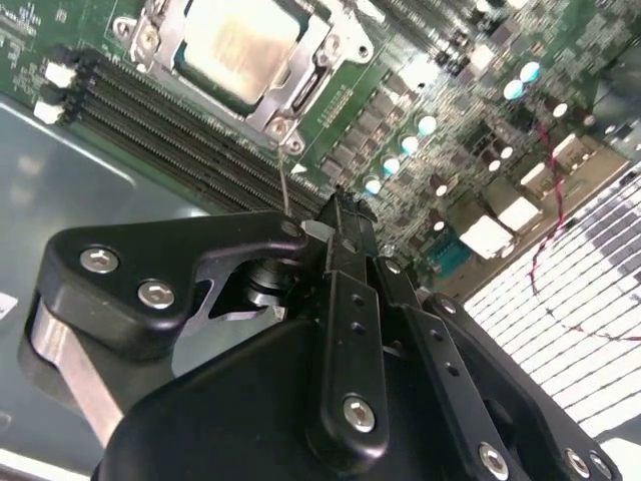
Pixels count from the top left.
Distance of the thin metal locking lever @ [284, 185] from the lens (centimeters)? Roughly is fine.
The thin metal locking lever @ [284, 185] sits about 21 cm away.
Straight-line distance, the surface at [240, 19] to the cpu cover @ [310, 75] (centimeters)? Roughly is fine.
That's roughly 4 cm.
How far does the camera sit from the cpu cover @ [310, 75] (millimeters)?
182 mm or so.
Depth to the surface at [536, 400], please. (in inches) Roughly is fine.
I'd say 4 in.
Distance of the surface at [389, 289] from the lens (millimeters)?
Roughly 110 mm from the viewpoint.
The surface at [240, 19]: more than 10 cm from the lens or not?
yes
